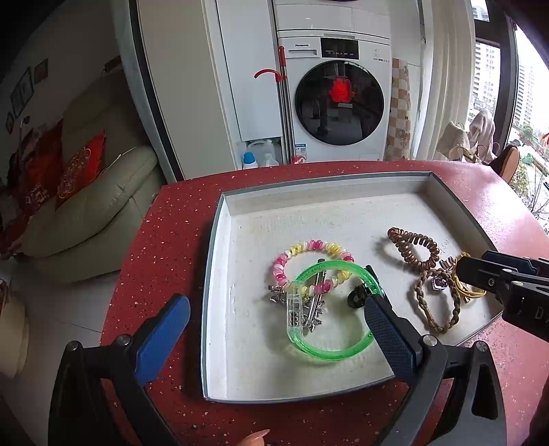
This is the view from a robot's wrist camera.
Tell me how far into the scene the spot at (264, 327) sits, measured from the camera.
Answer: About 6.3 inches
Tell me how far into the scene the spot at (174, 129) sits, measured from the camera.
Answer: About 28.4 inches
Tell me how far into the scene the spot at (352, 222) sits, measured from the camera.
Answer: About 9.0 inches
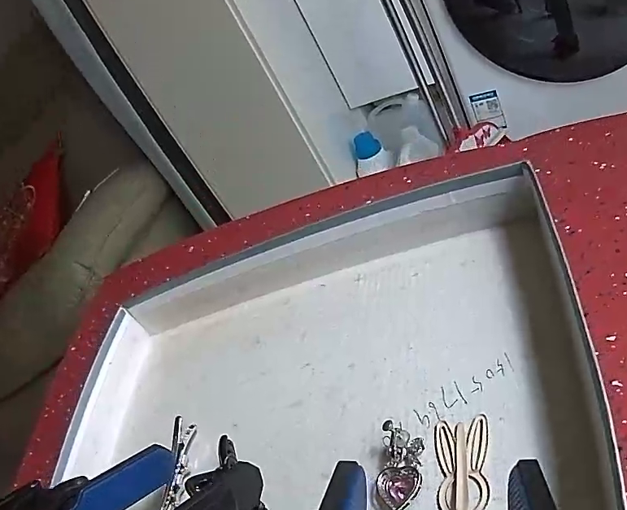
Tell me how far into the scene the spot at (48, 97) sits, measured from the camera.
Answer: About 52.2 inches
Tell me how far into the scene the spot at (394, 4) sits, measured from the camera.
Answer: About 32.6 inches
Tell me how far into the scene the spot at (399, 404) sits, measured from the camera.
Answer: About 8.1 inches
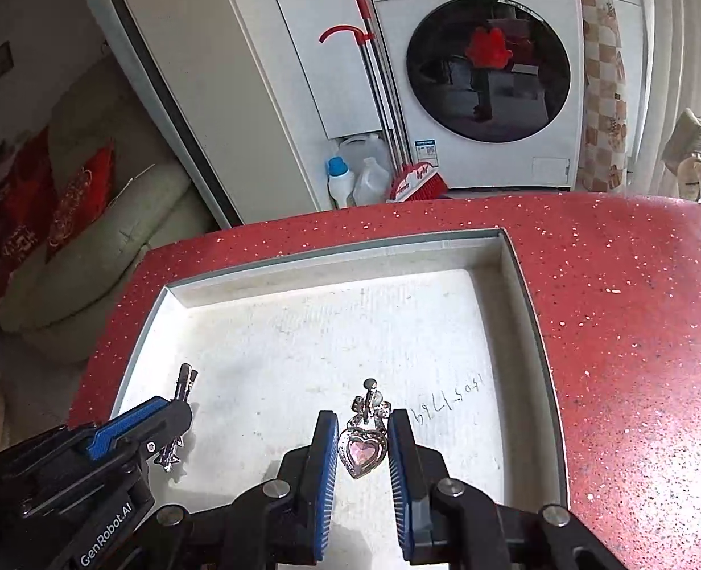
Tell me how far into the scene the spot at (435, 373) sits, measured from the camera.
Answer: About 7.9 inches
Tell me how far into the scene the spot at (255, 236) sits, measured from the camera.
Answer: About 14.5 inches
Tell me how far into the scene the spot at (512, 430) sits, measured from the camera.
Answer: About 6.4 inches
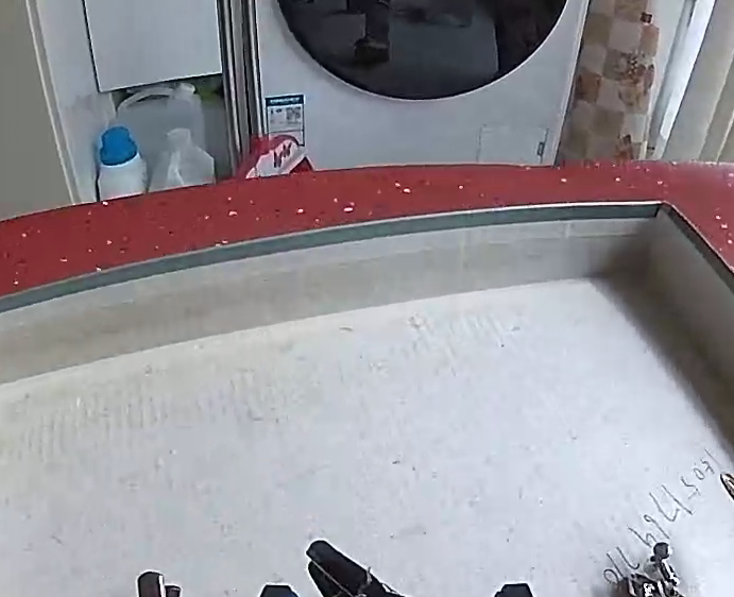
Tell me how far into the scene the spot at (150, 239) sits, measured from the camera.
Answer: About 10.9 inches
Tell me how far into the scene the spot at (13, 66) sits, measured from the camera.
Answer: About 27.4 inches
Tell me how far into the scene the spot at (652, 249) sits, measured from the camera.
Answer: About 9.8 inches
